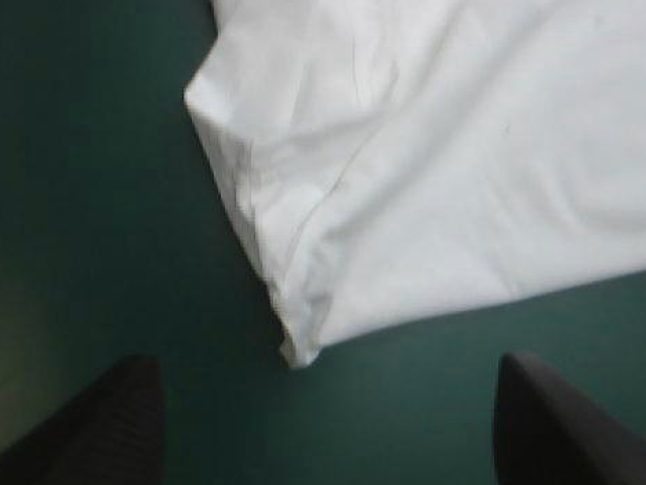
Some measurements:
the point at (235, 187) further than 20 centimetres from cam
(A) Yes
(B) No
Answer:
A
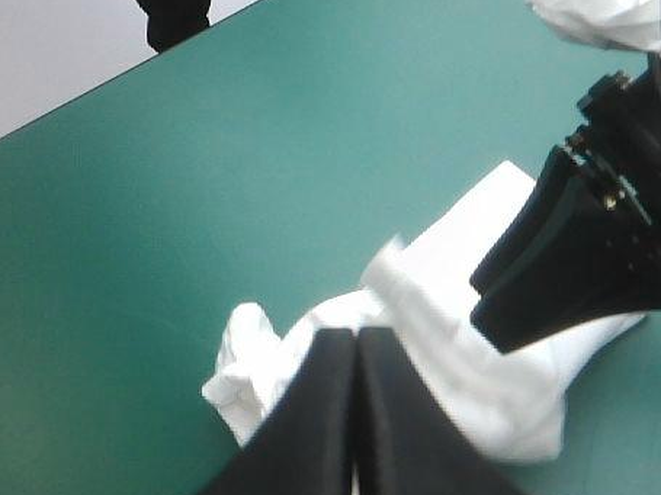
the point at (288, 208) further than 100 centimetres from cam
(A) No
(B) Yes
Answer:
A
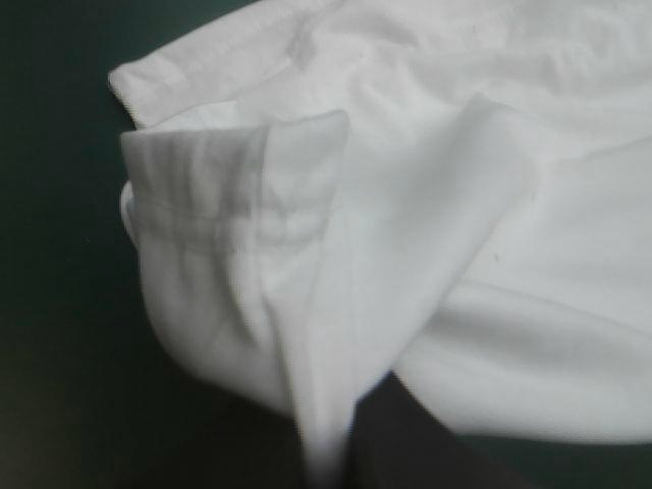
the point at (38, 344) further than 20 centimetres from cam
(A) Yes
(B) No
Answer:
A
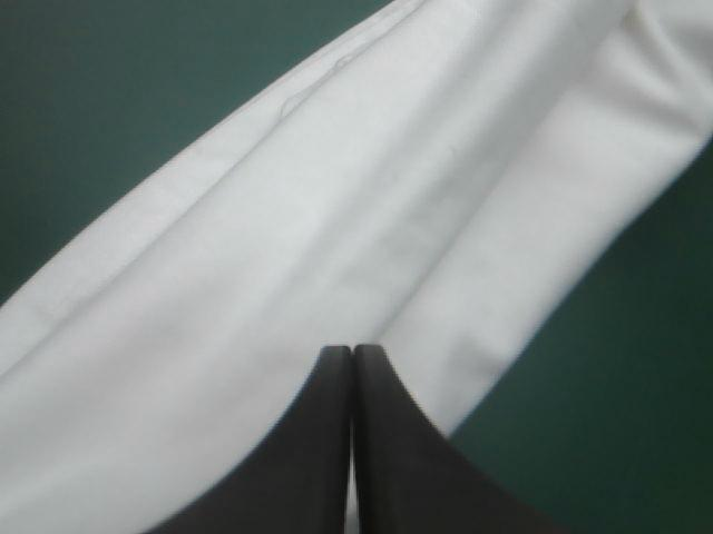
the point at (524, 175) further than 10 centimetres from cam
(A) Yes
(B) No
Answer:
A
